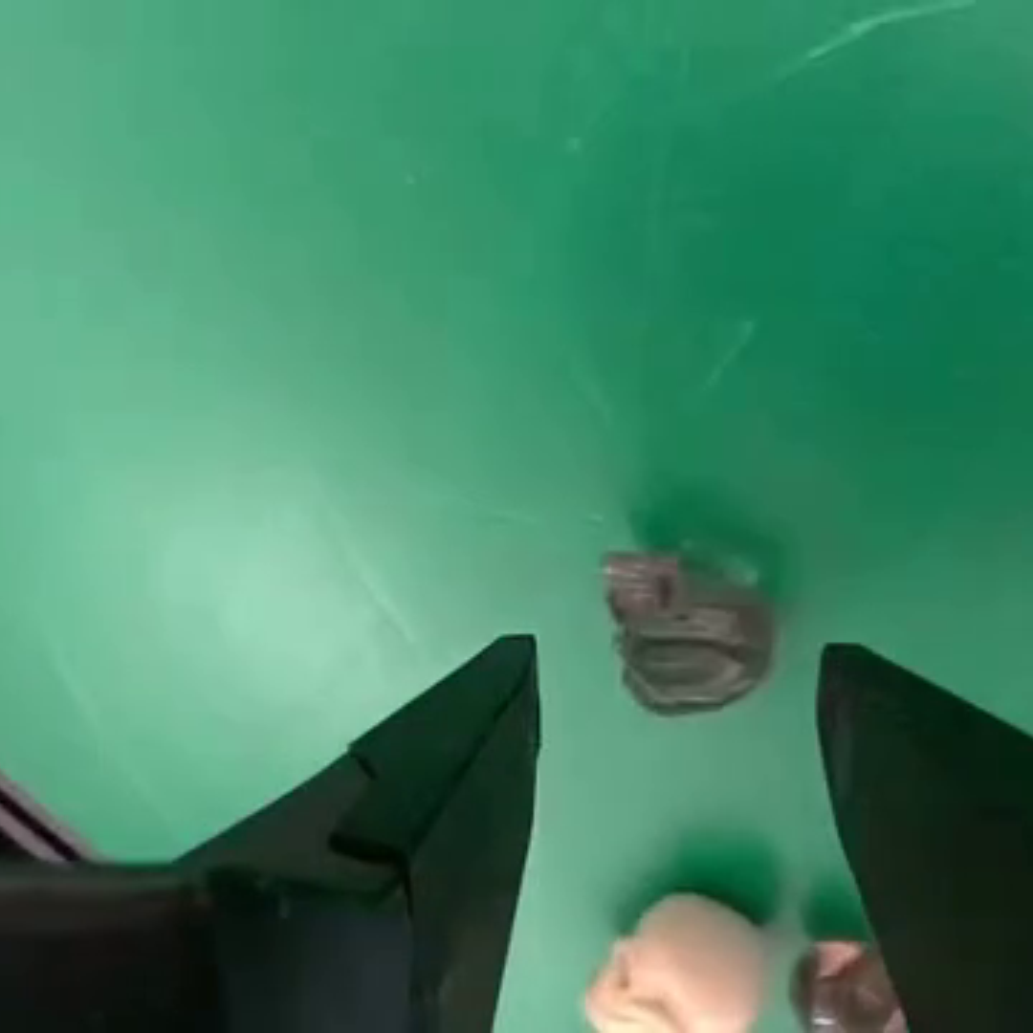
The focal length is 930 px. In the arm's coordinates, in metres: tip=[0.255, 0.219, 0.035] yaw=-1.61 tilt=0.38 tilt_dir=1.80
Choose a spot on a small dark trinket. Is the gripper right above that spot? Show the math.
Small dark trinket: pixel (687, 629)
Spot straight below the gripper: (702, 649)
Offset right in the picture: about -0.002 m
Offset up in the picture: about 0.003 m
Picture right, in the arm's axes = (cos(yaw), sin(yaw)) = (cos(-1.61), sin(-1.61)) = (-0.039, -0.999)
Picture up, in the arm's axes = (-sin(yaw), cos(yaw)) = (0.999, -0.039)
Move = offset right * picture right + offset up * picture up = -0.002 * (-0.039, -0.999) + 0.003 * (0.999, -0.039) = (0.003, 0.002) m
Target = tip + move = (0.255, 0.219) + (0.003, 0.002) = (0.258, 0.221) m
Distance to move = sqrt(0.003^2 + 0.002^2) = 0.004 m
Lined up (within 0.02 m)? 0.004 < 0.02, so yes
